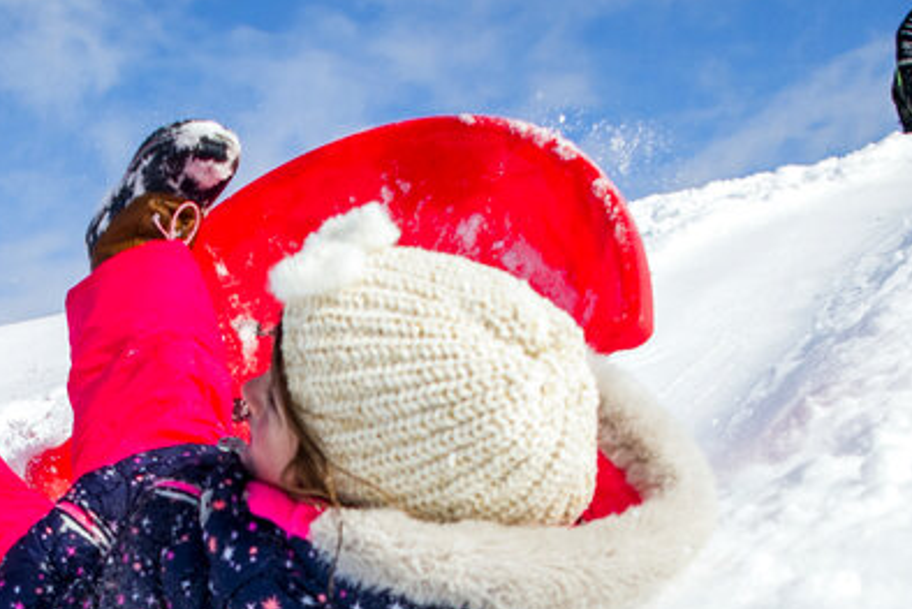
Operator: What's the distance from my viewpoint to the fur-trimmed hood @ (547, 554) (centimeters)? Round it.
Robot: 91 centimeters
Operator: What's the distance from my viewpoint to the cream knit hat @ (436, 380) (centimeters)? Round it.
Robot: 91 centimeters
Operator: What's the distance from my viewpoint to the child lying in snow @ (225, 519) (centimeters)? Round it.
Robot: 103 centimeters
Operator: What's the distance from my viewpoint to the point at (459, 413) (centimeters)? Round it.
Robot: 91 centimeters
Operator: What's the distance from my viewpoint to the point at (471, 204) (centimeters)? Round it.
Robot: 159 centimeters
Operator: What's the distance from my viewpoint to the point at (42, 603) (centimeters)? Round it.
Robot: 112 centimeters
